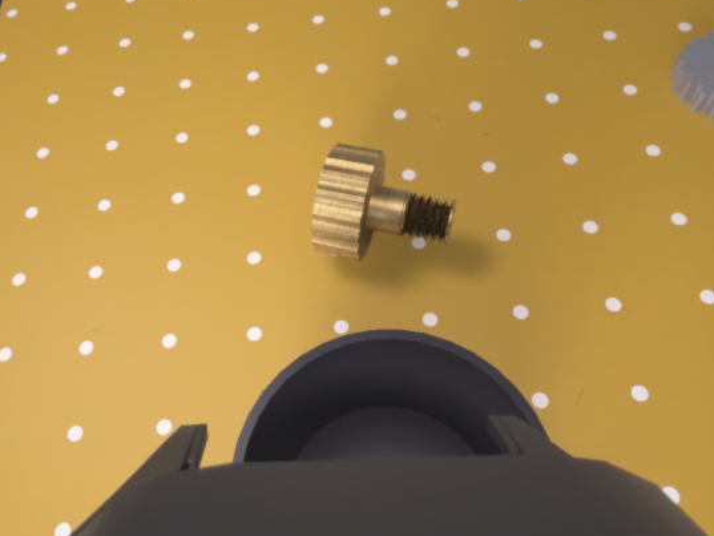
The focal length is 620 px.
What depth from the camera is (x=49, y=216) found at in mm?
301

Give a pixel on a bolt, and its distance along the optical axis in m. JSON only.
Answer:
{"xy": [368, 205], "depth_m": 0.258}

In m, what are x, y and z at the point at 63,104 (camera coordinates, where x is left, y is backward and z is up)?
(0.165, -0.336, 0.092)

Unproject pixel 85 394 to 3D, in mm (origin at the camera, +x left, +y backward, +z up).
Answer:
(117, -257, -55)

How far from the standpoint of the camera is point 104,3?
37.3 centimetres

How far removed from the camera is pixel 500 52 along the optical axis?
338 mm

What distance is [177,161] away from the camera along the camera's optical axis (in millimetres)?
313

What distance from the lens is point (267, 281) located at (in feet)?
0.916

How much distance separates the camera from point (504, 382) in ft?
0.568

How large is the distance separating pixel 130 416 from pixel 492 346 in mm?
155

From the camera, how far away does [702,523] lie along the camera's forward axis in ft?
0.750

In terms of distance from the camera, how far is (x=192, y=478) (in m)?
0.075

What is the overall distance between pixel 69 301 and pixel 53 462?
0.074m

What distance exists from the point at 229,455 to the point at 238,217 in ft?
0.372
